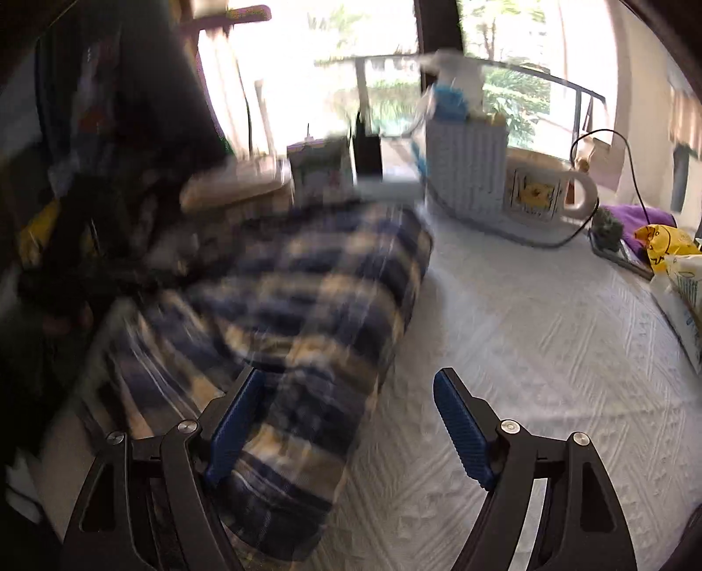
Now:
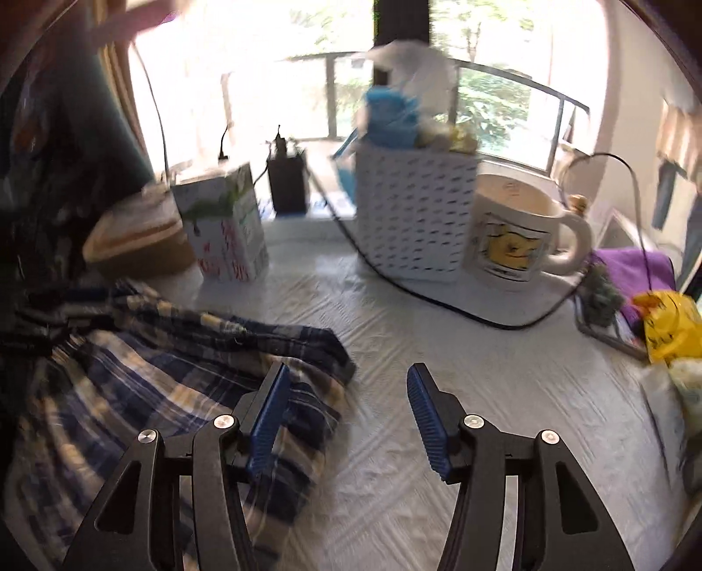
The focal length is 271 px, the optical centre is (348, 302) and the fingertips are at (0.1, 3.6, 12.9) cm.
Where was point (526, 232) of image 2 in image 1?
[544, 181]
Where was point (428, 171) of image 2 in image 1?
[475, 140]
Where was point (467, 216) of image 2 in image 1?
[502, 173]
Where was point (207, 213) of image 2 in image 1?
[316, 168]
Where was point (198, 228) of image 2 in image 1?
[305, 180]
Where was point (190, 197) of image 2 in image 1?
[301, 155]
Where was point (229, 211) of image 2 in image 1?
[337, 164]
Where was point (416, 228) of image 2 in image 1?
[468, 180]
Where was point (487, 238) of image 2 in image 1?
[517, 187]
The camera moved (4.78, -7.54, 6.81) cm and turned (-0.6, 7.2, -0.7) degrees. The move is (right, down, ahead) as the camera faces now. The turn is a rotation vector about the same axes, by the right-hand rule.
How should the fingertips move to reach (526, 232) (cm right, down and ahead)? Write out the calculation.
Match in image 1: (544, 181)
Lens distortion: too large to triangulate
Depth by eye ≈ 16.3 cm
Right of the camera ≈ 13.0 cm
Down from the camera ≈ -5.1 cm
Offset = (right, down, depth) − fingertips = (13.0, -5.1, 16.3) − (0.1, 3.6, 12.9) = (12.9, -8.7, 3.4) cm
Is that point where the fingertips would close? no
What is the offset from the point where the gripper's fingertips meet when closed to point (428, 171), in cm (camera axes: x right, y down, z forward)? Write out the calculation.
Match in image 1: (475, 140)
Lens distortion: too large to triangulate
Depth by eye ≈ 14.8 cm
Right of the camera ≈ 4.9 cm
Down from the camera ≈ -8.0 cm
Offset = (right, down, depth) − fingertips = (4.9, -8.0, 14.8) − (0.1, 3.6, 12.9) = (4.8, -11.6, 1.9) cm
Is that point where the fingertips would close? no
